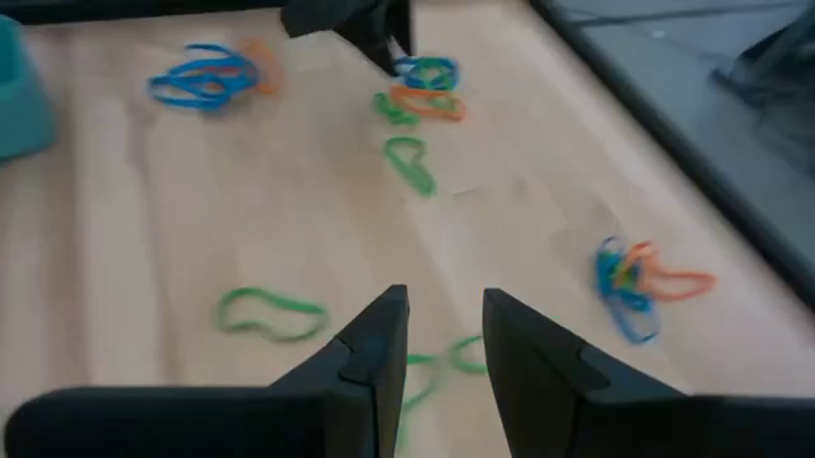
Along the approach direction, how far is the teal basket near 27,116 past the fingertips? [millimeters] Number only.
211
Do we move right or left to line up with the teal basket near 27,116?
left
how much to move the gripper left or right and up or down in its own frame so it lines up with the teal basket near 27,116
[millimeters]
left by 290, up by 30
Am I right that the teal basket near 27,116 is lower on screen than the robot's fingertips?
no
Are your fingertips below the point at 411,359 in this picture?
no
